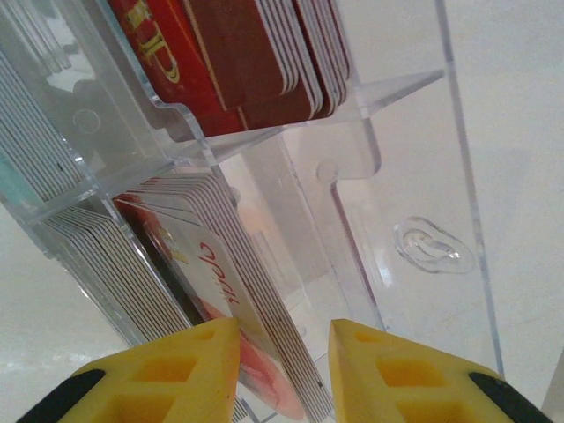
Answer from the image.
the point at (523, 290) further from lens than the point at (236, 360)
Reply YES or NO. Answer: YES
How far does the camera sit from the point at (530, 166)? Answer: Its depth is about 254 mm.
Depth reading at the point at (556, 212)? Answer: Depth: 286 mm.
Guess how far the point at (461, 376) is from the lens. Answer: 62 mm.
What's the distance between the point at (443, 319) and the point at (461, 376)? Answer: About 212 mm apart.
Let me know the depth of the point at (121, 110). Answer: I'd estimate 120 mm.
